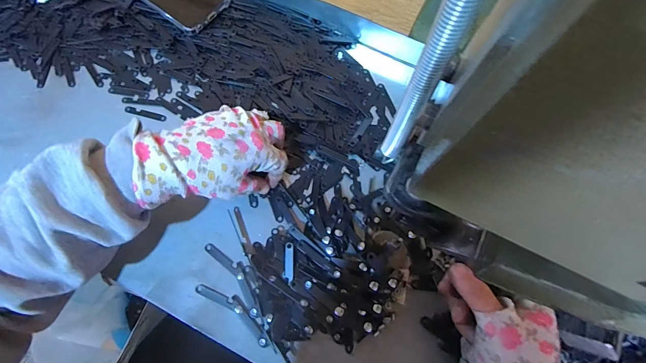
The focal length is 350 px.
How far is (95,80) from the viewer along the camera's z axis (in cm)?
41.0

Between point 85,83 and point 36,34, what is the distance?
0.349 feet

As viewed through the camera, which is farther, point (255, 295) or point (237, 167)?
point (255, 295)

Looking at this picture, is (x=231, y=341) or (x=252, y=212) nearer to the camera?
(x=231, y=341)

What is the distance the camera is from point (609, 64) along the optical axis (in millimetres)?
69

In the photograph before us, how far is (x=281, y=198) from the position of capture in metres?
0.379

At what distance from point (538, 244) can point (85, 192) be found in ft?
0.918

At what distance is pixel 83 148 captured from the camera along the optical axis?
0.249 metres

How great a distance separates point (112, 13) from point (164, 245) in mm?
321

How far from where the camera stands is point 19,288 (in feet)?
0.773

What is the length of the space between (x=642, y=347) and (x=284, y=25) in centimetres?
51.1

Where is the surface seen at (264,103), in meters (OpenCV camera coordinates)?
(-0.071, -0.092, 0.407)

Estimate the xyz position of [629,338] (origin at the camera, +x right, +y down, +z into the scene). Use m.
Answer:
(0.284, 0.147, 0.350)

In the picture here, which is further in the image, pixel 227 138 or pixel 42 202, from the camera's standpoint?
pixel 227 138

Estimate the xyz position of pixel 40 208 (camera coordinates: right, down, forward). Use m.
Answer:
(-0.202, 0.020, 0.231)

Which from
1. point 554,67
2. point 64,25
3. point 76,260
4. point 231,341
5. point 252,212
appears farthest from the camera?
point 64,25

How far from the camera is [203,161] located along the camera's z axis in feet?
0.927

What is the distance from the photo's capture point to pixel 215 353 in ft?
1.730

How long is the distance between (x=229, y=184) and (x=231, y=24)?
0.832 feet

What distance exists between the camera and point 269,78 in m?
0.420

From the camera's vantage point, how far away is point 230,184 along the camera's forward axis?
303mm

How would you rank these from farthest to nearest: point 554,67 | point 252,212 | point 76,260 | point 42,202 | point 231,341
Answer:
point 252,212 → point 231,341 → point 76,260 → point 42,202 → point 554,67

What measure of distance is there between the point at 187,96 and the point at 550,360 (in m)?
0.428
